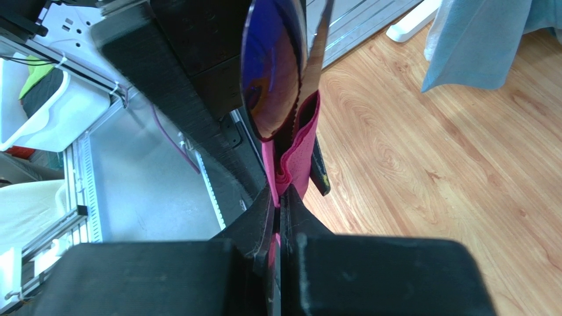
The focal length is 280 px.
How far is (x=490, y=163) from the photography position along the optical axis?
1.288 feet

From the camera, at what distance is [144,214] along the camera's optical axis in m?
0.667

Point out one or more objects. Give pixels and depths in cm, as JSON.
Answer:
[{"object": "glossy spoon bowl", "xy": [270, 66], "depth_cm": 8.6}]

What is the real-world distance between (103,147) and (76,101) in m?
0.142

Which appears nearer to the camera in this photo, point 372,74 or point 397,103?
point 397,103

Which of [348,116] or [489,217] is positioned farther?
[348,116]

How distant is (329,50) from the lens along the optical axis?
557mm

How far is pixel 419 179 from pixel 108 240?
0.713 meters

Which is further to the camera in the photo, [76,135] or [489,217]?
[76,135]

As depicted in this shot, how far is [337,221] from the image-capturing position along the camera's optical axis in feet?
1.529

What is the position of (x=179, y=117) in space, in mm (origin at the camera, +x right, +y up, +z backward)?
(-44, 18, -128)

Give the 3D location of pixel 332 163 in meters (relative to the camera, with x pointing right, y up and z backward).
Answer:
(0.097, -0.012, -0.497)

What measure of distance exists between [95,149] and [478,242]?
941 mm

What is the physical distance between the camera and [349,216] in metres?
0.460

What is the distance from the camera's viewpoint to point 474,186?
395mm

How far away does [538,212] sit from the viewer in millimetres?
356

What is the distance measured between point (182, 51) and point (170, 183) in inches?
23.07

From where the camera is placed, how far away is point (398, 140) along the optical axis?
1.503ft
